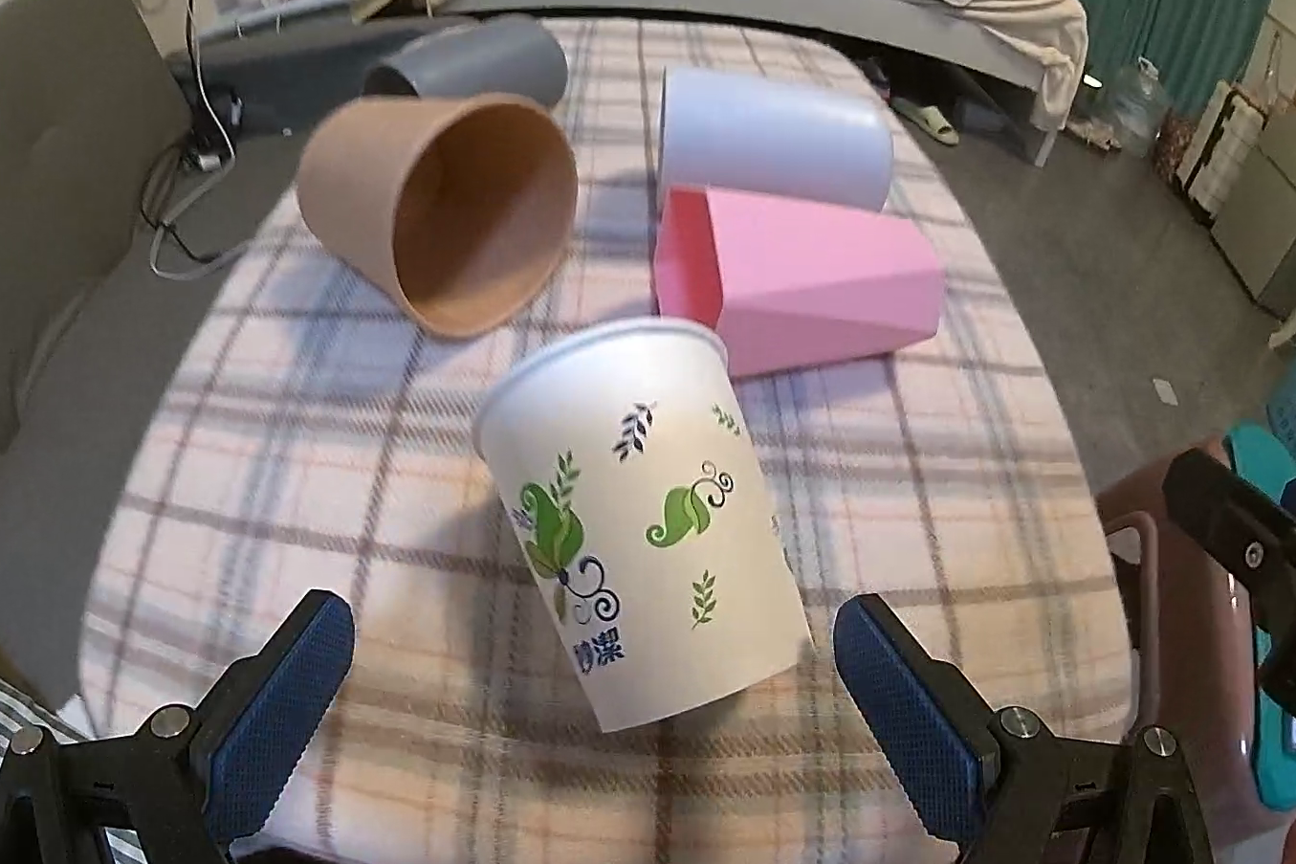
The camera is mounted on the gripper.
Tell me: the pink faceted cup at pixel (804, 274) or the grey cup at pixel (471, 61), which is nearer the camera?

pink faceted cup

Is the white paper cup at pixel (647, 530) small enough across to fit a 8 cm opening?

yes

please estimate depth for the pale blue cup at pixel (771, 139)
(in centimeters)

20.9

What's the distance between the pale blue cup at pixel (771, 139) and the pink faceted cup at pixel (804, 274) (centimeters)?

8.5

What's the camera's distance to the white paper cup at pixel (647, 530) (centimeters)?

11.4

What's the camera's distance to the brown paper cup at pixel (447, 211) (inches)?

10.0

